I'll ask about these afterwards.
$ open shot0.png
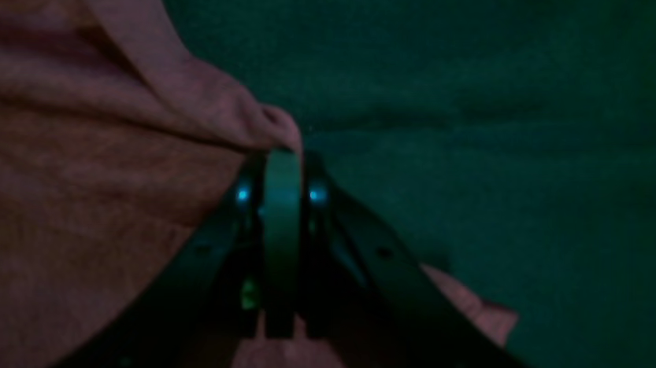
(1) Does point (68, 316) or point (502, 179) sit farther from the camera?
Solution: Point (502, 179).
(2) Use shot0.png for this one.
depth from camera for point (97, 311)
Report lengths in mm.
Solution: Approximately 138mm.
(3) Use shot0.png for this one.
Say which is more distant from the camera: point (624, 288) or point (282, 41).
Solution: Point (624, 288).
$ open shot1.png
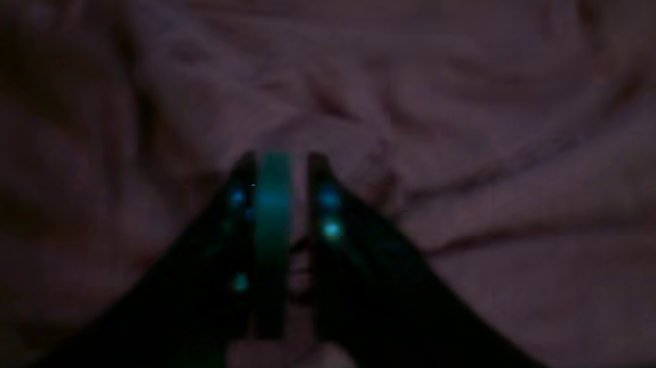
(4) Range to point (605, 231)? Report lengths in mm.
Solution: Approximately 215mm.
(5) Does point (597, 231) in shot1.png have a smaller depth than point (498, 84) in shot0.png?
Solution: No.
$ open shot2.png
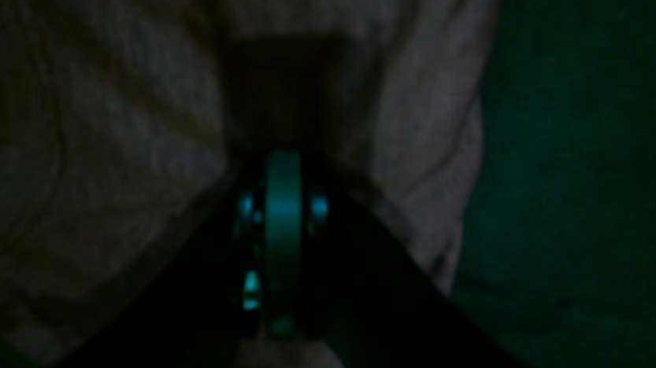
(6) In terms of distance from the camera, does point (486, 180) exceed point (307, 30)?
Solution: Yes.
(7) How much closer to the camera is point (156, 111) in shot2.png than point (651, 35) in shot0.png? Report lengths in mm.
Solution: 74mm.
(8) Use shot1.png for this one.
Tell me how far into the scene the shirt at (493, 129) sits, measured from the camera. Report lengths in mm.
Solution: Approximately 196mm.
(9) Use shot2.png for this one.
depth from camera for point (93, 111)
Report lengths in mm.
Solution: Approximately 121mm.
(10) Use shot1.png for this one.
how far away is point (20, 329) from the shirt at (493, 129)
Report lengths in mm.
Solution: Approximately 237mm.
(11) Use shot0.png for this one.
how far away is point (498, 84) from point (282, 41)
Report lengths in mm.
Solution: Approximately 87mm.
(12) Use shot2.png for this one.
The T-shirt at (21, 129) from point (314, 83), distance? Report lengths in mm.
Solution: Approximately 93mm.
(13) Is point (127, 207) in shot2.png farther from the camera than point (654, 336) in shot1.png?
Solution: No.
